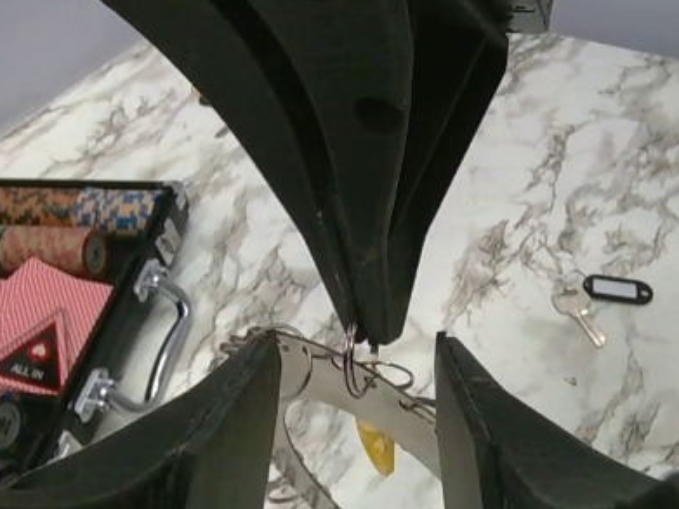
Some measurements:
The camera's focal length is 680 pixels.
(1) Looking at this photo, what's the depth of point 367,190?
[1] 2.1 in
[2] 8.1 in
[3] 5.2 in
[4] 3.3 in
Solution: [3] 5.2 in
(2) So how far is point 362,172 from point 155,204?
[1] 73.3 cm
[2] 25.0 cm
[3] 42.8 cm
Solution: [3] 42.8 cm
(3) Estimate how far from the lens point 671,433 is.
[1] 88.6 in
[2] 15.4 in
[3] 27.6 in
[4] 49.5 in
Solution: [2] 15.4 in
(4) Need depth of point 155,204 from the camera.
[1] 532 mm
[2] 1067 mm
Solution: [1] 532 mm
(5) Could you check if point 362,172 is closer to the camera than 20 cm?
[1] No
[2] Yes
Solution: [2] Yes
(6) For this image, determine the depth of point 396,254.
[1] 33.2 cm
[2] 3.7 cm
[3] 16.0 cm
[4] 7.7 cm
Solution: [3] 16.0 cm
